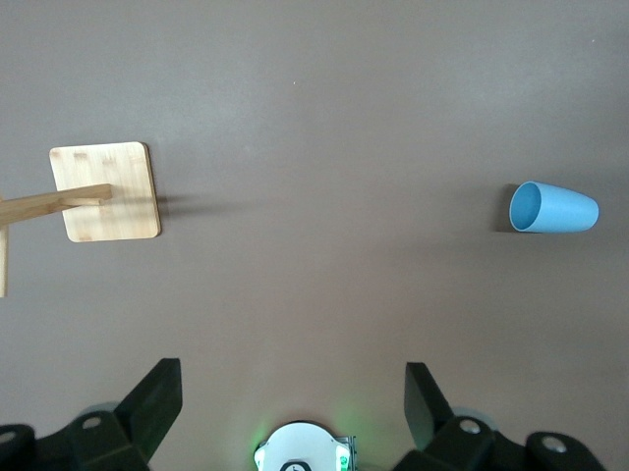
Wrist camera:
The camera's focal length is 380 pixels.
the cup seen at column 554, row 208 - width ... 72 mm
